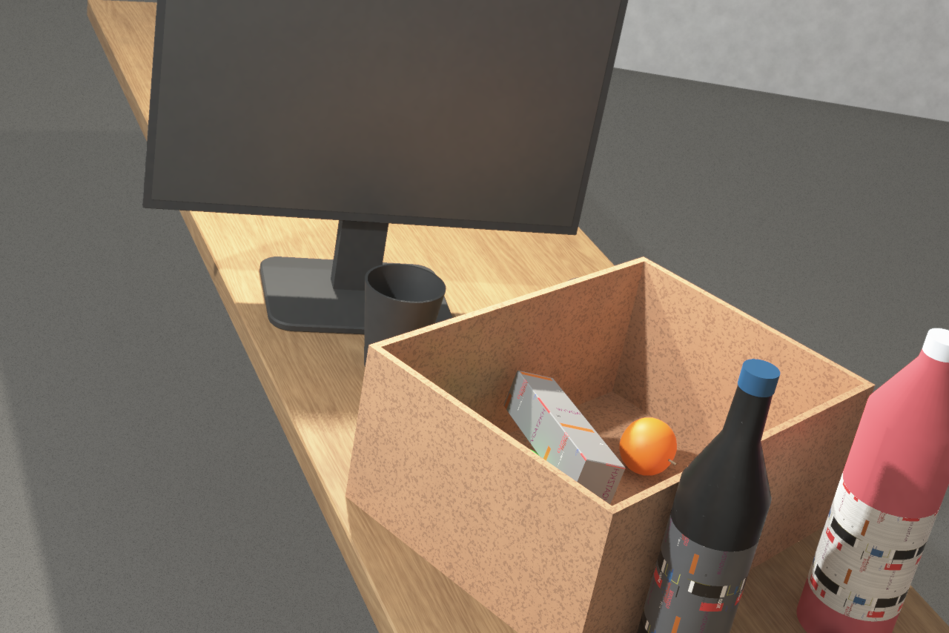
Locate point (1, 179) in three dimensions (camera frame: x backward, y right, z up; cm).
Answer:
(-350.0, -108.9, 31.5)

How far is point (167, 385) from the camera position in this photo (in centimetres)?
285.7

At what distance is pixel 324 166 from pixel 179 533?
968mm

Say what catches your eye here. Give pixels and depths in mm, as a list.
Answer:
- cup (397, 312): 1618 mm

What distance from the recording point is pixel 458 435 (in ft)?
4.359

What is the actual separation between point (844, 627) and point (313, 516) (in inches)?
53.09

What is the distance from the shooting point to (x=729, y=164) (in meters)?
4.379

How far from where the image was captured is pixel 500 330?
151.3 centimetres

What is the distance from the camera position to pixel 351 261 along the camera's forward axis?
1.801 metres

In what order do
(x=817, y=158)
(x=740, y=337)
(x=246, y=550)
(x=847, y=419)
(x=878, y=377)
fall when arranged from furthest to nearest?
(x=817, y=158), (x=878, y=377), (x=246, y=550), (x=740, y=337), (x=847, y=419)

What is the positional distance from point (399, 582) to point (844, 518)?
399mm

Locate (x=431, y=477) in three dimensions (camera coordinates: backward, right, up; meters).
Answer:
(-1.368, -0.038, -0.145)

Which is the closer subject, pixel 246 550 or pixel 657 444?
pixel 657 444

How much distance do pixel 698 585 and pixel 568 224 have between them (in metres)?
0.667

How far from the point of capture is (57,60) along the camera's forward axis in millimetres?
4210

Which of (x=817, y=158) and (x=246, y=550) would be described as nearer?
(x=246, y=550)

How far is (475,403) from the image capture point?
1541mm

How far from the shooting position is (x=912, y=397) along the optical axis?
4.203ft
